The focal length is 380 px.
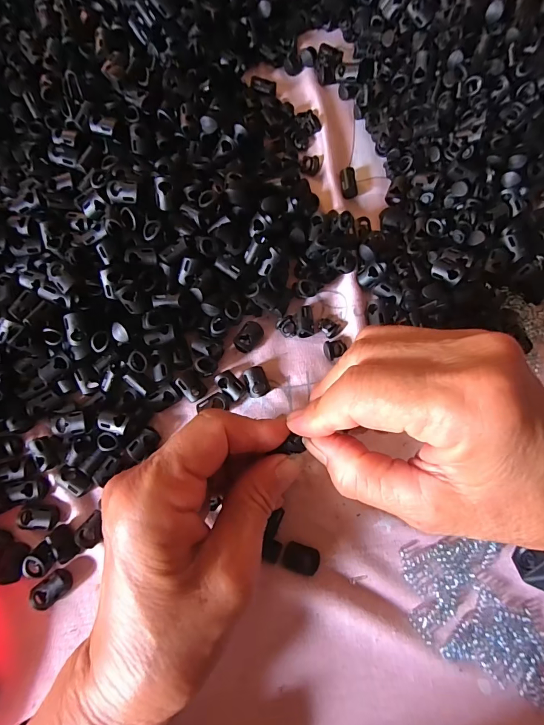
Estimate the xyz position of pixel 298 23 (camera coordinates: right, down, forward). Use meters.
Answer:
(0.022, -0.276, 0.308)

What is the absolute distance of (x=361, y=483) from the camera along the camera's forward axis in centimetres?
15.7

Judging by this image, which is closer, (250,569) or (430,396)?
(430,396)

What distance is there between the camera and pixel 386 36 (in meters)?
0.290

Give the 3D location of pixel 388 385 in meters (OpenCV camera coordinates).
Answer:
(0.042, 0.008, 0.136)

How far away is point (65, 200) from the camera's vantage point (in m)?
0.257

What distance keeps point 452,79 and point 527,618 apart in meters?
0.354

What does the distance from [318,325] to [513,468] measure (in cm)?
15.1

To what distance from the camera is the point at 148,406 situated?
0.782ft

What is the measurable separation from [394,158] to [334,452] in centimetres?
23.5

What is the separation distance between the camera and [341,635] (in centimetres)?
21.6

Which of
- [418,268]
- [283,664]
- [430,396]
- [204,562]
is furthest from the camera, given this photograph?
[418,268]

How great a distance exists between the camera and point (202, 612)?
141mm

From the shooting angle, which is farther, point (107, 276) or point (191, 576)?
point (107, 276)

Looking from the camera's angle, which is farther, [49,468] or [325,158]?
[325,158]

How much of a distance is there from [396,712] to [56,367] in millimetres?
277

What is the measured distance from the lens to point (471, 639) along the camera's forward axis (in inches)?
8.47

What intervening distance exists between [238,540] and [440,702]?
16.6 centimetres

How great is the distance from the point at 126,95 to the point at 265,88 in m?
0.107

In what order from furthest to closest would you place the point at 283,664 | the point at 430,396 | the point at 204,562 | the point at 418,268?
the point at 418,268, the point at 283,664, the point at 204,562, the point at 430,396

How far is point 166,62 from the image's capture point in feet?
0.866

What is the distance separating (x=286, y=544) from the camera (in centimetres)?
22.6

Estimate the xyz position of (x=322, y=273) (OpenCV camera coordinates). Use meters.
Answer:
(0.035, -0.061, 0.260)
